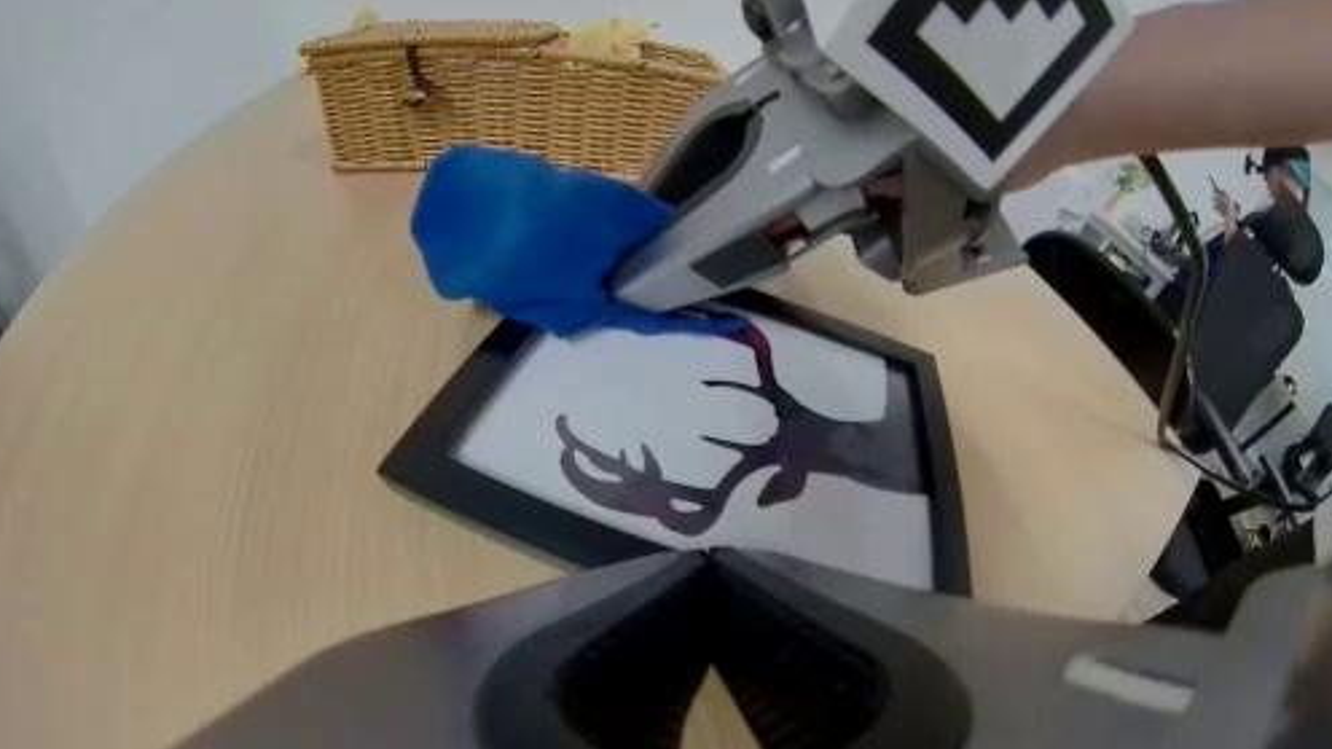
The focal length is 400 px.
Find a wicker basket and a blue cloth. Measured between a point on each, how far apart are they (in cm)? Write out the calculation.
Wicker basket: pixel (500, 97), depth ≈ 23.2 cm
Blue cloth: pixel (530, 234), depth ≈ 13.6 cm
Difference in the image plane ≈ 15.1 cm
Depth difference = 23.2 - 13.6 = 9.6 cm
Distance = √(difference in the image plane² + depth difference²) = √(15.1² + 9.6²) = 17.9 cm
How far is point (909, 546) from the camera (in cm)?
13.4
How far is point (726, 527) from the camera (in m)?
0.127
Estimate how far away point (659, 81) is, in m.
0.239
